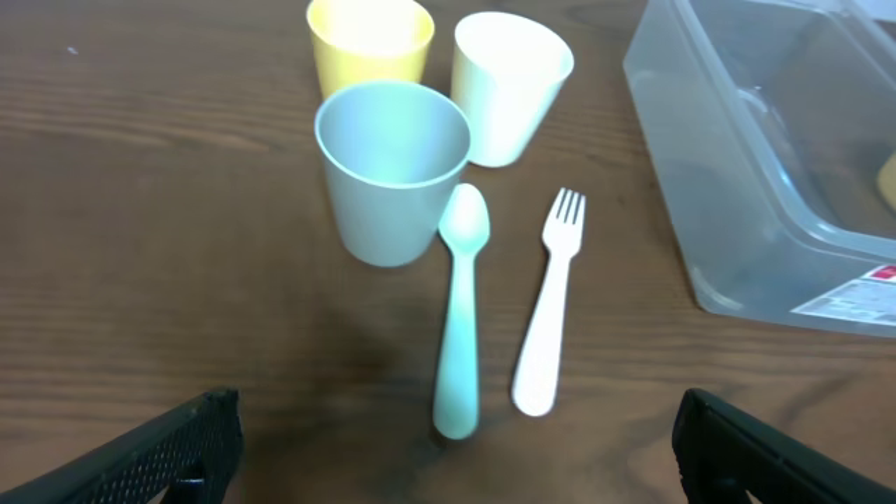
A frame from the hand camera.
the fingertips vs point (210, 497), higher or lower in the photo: Higher.
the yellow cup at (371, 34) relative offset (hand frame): Left 53 mm; up 70 mm; forward 267 mm.
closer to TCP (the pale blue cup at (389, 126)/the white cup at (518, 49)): The pale blue cup.
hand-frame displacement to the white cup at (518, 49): Right 46 mm; up 61 mm; forward 269 mm.
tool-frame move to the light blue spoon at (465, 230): Right 9 mm; down 41 mm; forward 194 mm.
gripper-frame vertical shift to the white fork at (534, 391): Down 99 mm.
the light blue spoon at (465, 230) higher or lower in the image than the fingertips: Higher.
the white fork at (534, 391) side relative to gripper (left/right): Right.
